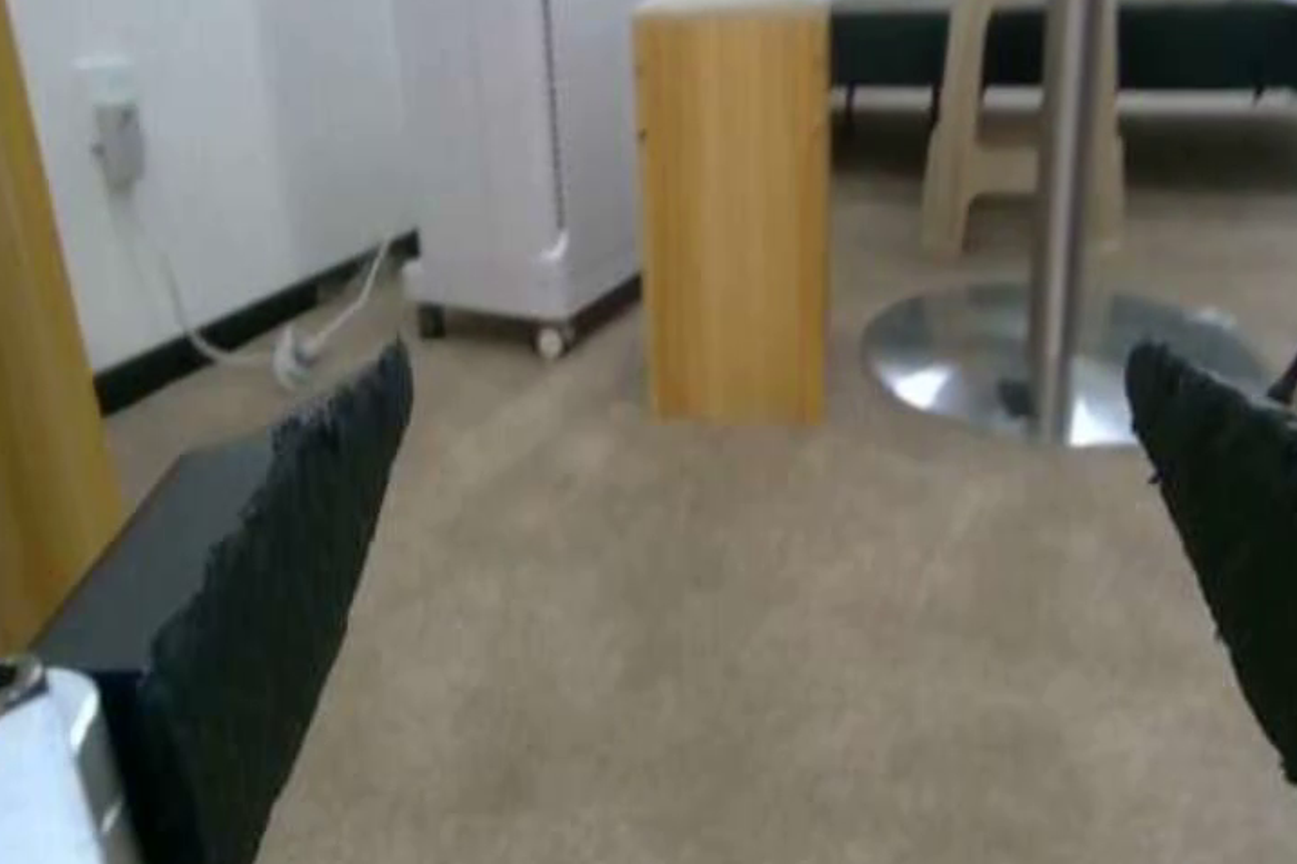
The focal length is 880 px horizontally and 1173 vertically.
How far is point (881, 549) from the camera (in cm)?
90.6
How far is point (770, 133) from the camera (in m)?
1.074
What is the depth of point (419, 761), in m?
0.690
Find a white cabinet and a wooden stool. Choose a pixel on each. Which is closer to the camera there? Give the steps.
White cabinet: at (531, 2), depth: about 125.0 cm
Wooden stool: at (732, 191), depth: about 110.2 cm
Compare the depths: 110.2 < 125.0
Closer: wooden stool
